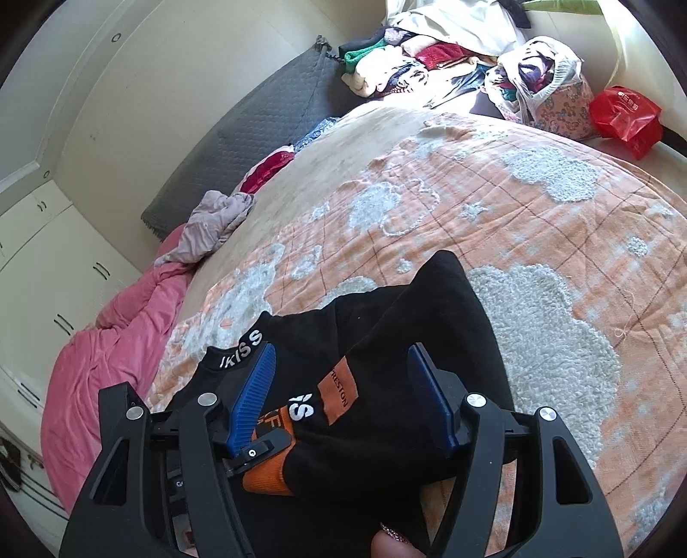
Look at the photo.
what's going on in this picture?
a gripper is held over a piece of clothing on a bed, with more clothes and bedding piled around the room.
How far is point [330, 470] away from the crumpled mauve garment at pixel [214, 227] (inches)? Leave out the unit.
45.5
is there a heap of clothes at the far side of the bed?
yes, there is
How far is the point at pixel [268, 468] from the point at pixel [429, 326] (inches)? Leave out the unit.
6.4
From the camera, how far is the point at pixel [429, 326] (inches)? Leave out the unit.
6.3
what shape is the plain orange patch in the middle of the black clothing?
roughly rectangular
